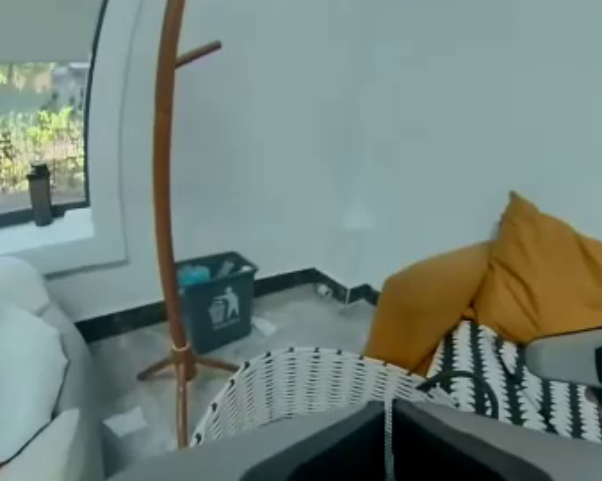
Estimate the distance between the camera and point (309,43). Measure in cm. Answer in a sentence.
It's about 96 cm away.

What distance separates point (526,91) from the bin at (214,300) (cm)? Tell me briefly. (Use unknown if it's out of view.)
Approximately 127 cm.

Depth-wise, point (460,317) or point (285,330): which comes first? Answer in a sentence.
Point (460,317) is closer to the camera.

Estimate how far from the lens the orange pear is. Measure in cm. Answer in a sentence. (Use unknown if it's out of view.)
unknown

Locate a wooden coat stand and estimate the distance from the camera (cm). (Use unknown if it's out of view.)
(164,171), 50 cm

